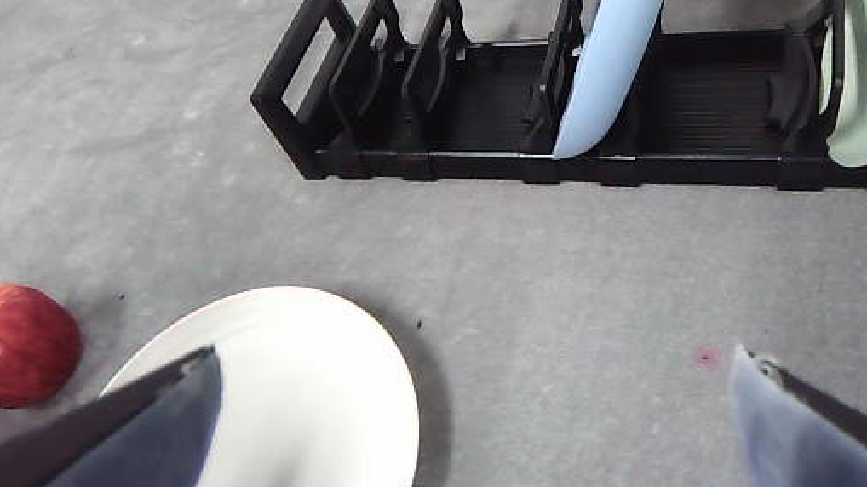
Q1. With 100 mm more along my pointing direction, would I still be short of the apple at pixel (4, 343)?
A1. Yes

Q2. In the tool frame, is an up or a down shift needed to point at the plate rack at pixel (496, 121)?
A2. Down

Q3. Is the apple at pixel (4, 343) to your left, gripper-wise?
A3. Yes

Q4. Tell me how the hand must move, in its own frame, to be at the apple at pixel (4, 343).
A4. Left 272 mm / down 149 mm / forward 263 mm

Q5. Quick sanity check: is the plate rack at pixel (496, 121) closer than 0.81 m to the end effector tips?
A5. Yes

